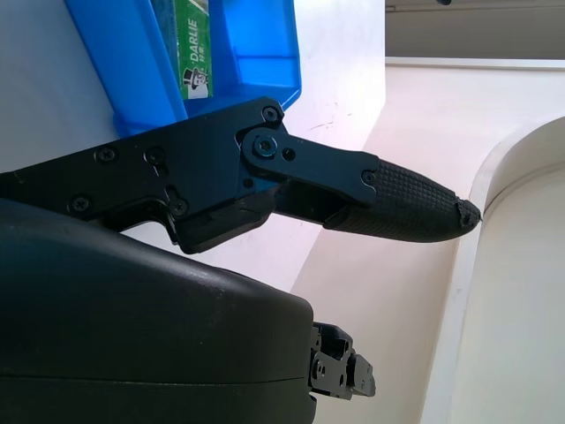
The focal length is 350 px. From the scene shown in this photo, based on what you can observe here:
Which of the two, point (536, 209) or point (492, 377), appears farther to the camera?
point (536, 209)

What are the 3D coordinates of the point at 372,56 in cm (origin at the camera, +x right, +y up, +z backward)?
(17.1, 32.2, -70.8)

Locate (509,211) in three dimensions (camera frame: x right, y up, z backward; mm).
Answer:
(569, 3, -891)

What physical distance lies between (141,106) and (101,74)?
0.036 metres

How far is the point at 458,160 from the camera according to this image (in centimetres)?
92.4

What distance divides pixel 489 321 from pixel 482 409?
179 mm

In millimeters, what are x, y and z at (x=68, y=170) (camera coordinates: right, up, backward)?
(-46, 9, -72)

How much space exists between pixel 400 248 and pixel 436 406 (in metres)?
0.369

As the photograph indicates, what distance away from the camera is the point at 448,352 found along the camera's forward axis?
0.643 meters

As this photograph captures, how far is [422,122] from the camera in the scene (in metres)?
1.033

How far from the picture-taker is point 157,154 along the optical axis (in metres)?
0.078

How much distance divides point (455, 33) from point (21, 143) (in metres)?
1.342

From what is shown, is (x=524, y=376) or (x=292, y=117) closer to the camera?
(x=292, y=117)

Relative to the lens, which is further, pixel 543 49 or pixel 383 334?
pixel 543 49

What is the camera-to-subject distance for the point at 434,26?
1205 millimetres

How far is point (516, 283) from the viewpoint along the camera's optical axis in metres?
0.788

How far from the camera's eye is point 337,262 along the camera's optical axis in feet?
3.001

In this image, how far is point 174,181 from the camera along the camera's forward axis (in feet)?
0.257

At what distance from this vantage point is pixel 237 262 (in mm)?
440

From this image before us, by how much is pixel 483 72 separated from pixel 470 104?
131 millimetres

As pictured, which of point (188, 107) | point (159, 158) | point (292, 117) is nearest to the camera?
point (159, 158)

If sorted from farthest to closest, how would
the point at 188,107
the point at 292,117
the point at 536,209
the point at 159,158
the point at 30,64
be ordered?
the point at 536,209 > the point at 292,117 > the point at 188,107 > the point at 30,64 > the point at 159,158

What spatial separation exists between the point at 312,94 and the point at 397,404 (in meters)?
0.636
